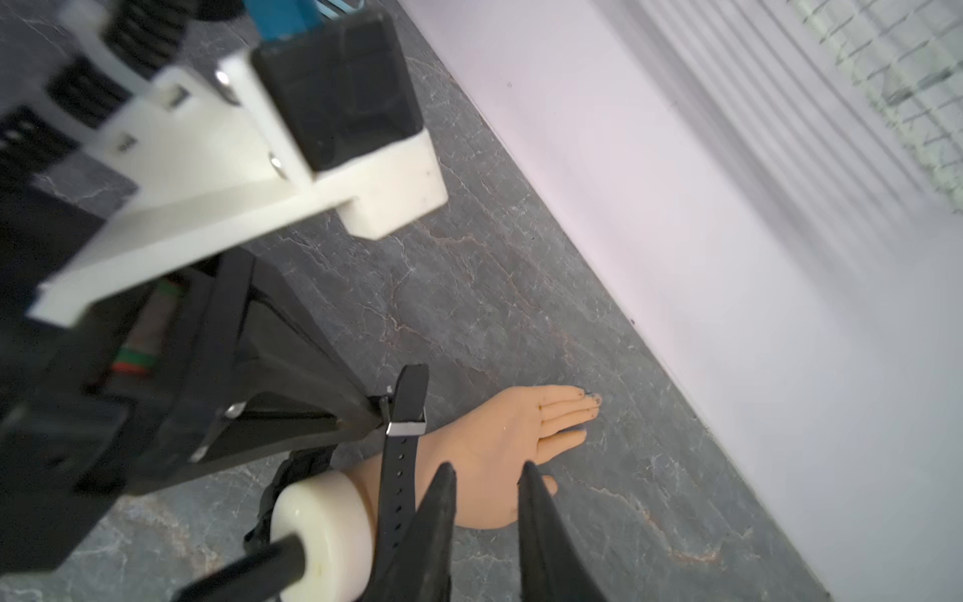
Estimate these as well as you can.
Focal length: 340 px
**How much do the fingers need to go left or right to get in line with the watch at (x=399, y=469)?**
Left: 37 millimeters.

**fingertips to the watch at (x=399, y=469), forward component along the tool axis only?**
About 34 millimeters.

